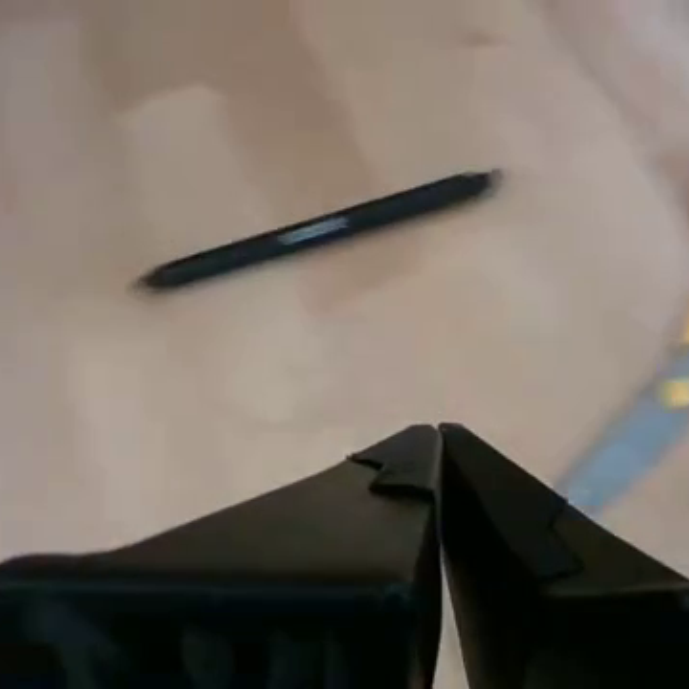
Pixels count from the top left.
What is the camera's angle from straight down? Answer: 21 degrees.
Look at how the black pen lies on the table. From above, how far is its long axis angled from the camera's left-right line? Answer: 14 degrees.
